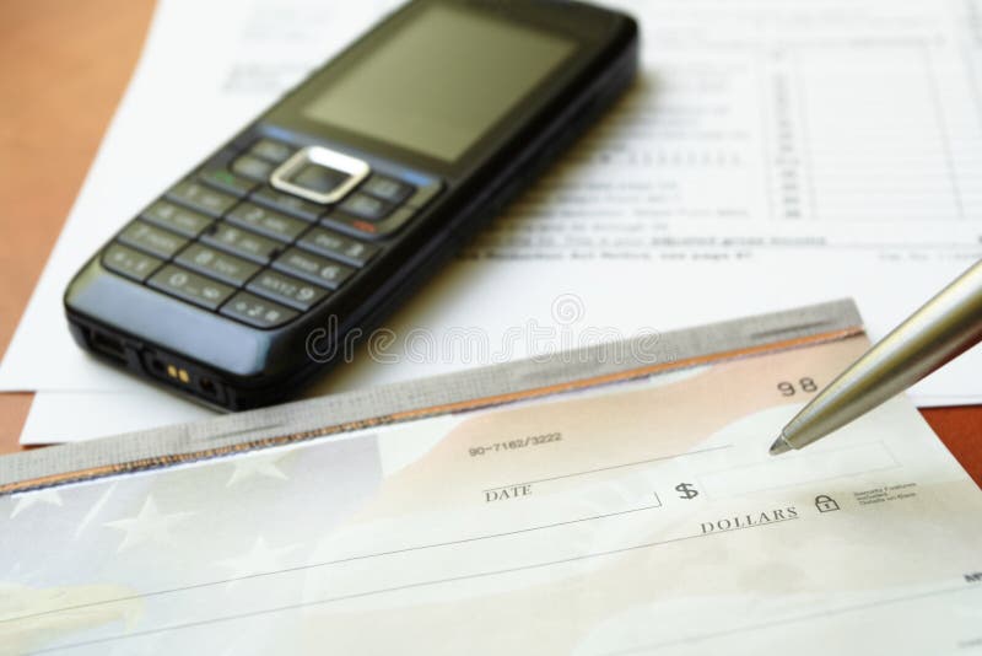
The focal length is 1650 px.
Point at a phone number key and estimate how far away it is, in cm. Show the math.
Pixel: (190, 286)
Edges: (154, 275), (227, 297)
Size in the image = √((227 - 154)² + (297 - 275)²) = 76 px
Physical size ≈ 1.1 cm
Distance from the camera = focal length · physical size / size in the image = 1650 · 1.1 / 76 = 23.9 cm
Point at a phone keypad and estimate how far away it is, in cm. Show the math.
Pixel: (259, 236)
Edges: (102, 258), (438, 192)
Size in the image = √((438 - 102)² + (258 - 192)²) = 342 px
Physical size ≈ 5.0 cm
Distance from the camera = focal length · physical size / size in the image = 1650 · 5.0 / 342 = 24.1 cm
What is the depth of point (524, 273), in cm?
25.4
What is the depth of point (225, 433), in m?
0.221
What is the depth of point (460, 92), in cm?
27.1
